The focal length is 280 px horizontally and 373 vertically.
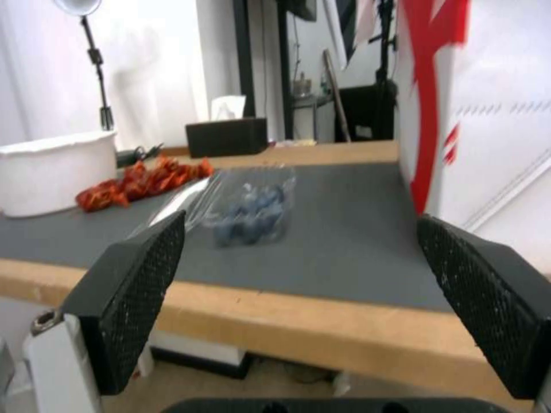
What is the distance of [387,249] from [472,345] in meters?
0.11

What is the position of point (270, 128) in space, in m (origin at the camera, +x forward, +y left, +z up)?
(1.382, 0.032, 0.297)

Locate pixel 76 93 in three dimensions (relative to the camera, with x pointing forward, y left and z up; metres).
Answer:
(1.061, 0.773, 0.332)

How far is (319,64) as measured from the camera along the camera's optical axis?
2584 mm

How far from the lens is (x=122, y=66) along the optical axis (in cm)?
98.2

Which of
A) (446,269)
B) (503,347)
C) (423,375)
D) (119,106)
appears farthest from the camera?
(119,106)

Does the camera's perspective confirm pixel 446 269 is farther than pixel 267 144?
No

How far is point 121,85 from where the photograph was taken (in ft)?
3.29

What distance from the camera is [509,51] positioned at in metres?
0.19

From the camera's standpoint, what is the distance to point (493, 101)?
196 millimetres

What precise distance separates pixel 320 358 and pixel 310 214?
189 millimetres

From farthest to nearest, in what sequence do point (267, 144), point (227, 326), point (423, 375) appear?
point (267, 144)
point (227, 326)
point (423, 375)

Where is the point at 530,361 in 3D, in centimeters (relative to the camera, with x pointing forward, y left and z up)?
(6.9, -6.3, -2.8)

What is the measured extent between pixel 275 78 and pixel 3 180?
115.6 cm

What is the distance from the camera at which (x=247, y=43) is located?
0.97 meters

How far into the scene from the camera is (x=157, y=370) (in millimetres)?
1255

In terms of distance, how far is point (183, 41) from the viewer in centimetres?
89.5

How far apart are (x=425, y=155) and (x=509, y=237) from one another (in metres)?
0.08

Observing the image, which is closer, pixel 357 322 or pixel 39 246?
pixel 357 322

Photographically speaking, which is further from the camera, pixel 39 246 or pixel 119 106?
pixel 119 106

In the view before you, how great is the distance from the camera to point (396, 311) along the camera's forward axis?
199 millimetres

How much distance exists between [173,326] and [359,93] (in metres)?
2.62

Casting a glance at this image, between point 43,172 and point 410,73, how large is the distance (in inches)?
22.28
